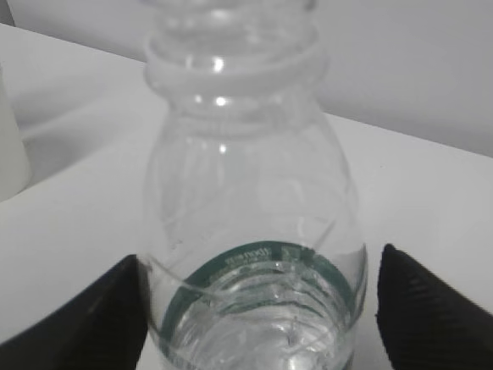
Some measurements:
**Along the tool's pointing axis, how far past the tip is the bottle @ (246, 51)?**
34.2 cm

**Estimate the left/right move needed to align the gripper with the bottle @ (246, 51).**
1.0 cm left

